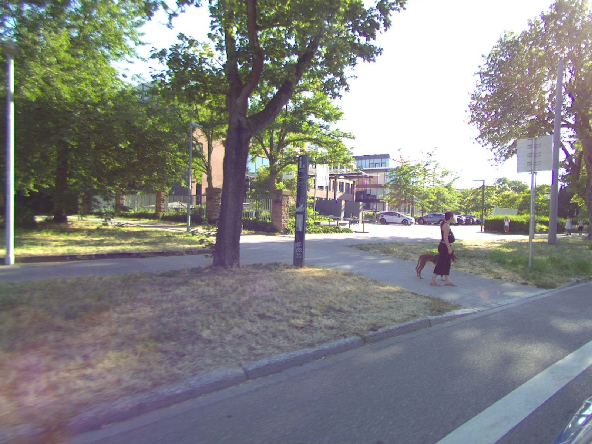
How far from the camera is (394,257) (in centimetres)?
1156

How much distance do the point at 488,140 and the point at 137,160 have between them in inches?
944

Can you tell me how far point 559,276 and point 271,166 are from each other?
14.1m

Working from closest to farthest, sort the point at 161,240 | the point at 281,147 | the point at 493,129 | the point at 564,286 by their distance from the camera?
the point at 564,286, the point at 161,240, the point at 281,147, the point at 493,129

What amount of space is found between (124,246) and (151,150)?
787cm

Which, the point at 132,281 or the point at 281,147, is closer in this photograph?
the point at 132,281

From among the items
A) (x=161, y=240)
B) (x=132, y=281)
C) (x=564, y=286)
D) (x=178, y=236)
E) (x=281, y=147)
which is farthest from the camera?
(x=281, y=147)

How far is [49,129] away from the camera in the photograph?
42.4 feet

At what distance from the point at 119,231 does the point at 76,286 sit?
937 centimetres

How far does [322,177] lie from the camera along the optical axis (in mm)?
29466

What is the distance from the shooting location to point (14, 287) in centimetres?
557

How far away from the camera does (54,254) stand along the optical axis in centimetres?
887

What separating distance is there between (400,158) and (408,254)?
39.8 meters

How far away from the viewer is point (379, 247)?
45.2ft

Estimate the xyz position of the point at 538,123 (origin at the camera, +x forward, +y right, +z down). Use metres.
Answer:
(25.64, 17.15, -6.69)

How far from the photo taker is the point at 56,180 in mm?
16878

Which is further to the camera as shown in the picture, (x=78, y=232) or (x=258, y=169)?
(x=258, y=169)

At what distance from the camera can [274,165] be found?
20872 millimetres

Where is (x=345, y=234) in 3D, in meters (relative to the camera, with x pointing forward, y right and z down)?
(19.56, 2.61, 0.64)

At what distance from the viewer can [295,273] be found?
795cm

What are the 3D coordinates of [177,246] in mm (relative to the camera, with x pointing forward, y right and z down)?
(11127, -3565, 706)

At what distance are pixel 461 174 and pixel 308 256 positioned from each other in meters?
68.3

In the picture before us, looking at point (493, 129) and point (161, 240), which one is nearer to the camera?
point (161, 240)
